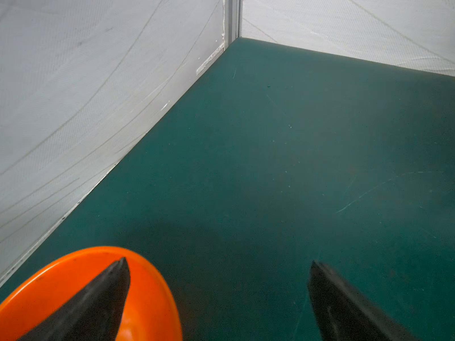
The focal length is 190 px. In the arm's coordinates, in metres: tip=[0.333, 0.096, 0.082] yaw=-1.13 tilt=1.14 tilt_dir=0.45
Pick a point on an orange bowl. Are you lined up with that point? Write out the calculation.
Orange bowl: at (53, 280)
Spot straight below the gripper: (223, 294)
Error right in the image: about -0.106 m
Error up in the image: about 0.003 m
Image right, in the arm's axes = (cos(yaw), sin(yaw)) = (cos(-1.13), sin(-1.13)) = (0.427, -0.904)
Image up, in the arm's axes = (-sin(yaw), cos(yaw)) = (0.904, 0.427)
Move = error right * image right + error up * image up = -0.106 * (0.427, -0.904) + 0.003 * (0.904, 0.427) = (-0.043, 0.097) m
New position = tip + move = (0.333, 0.096) + (-0.043, 0.097) = (0.290, 0.193) m
Distance to move = sqrt((-0.043)^2 + 0.097^2) = 0.106 m
Lined up (within 0.02 m)? 0.106 >= 0.02, so no
